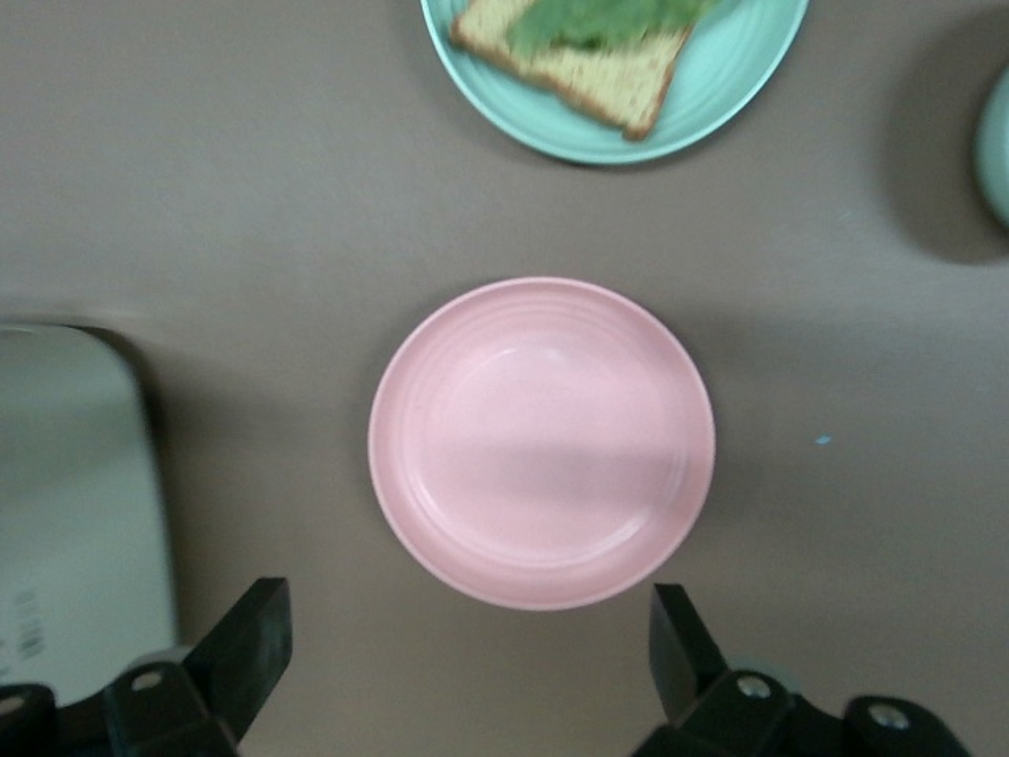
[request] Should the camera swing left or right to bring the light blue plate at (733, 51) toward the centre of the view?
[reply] right
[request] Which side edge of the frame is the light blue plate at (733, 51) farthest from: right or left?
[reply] left
